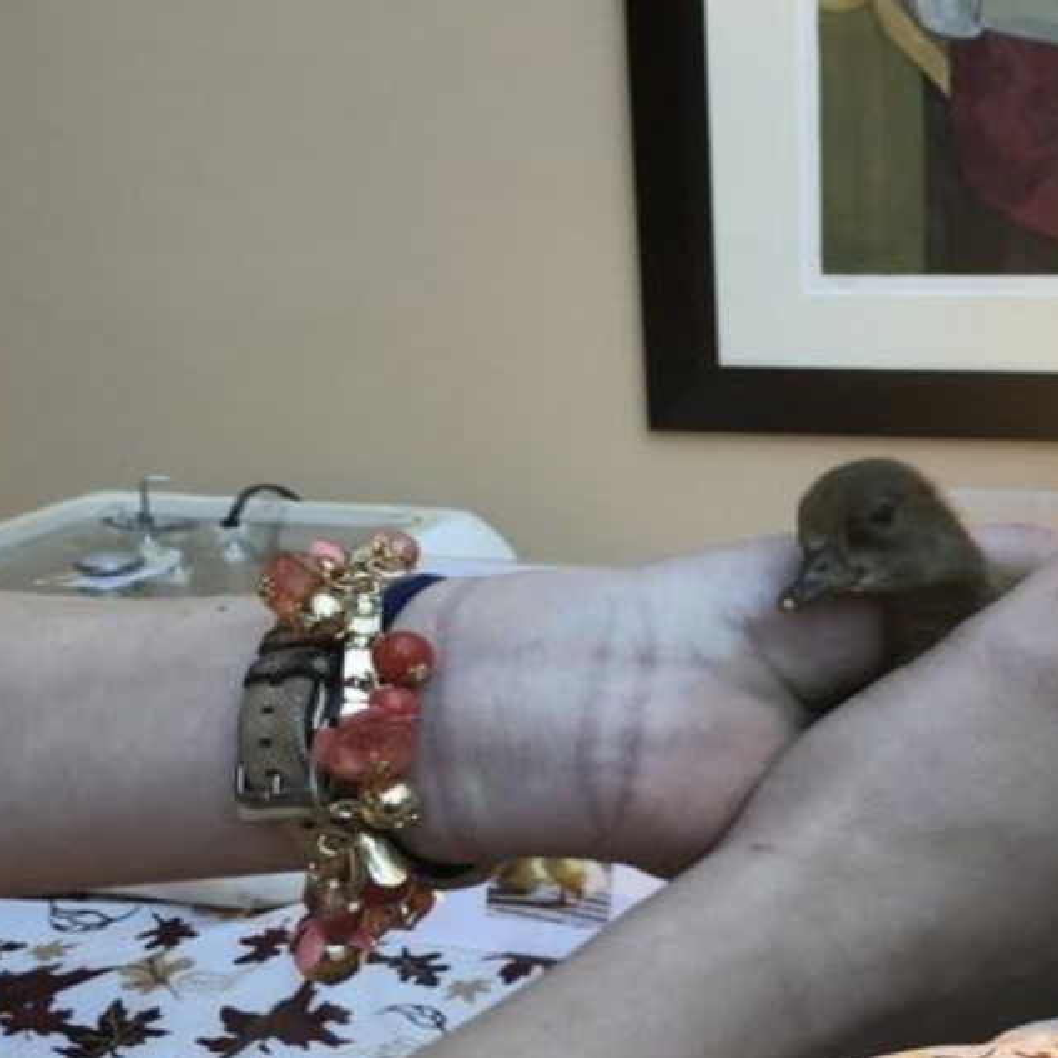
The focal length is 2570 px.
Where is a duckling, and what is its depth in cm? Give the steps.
Location: (890, 553)
Opposite edges: (806, 493), (972, 614)
Span in the image = √((972 − 806)² + (614 − 493)²) = 205 px
Real span ≈ 4.7 cm
Distance = focal length × real span / span in the image = 2570 × 4.7 / 205 = 58.9 cm
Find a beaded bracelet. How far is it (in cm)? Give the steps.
Location: (357, 746)
Opposite edges: (351, 553), (354, 973)
Span in the image = √((354 − 351)² + (973 − 553)²) = 420 px
Real span ≈ 9.5 cm
Distance = focal length × real span / span in the image = 2570 × 9.5 / 420 = 58.1 cm
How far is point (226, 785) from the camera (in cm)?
58.6
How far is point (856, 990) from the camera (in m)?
0.49
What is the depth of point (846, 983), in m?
0.49
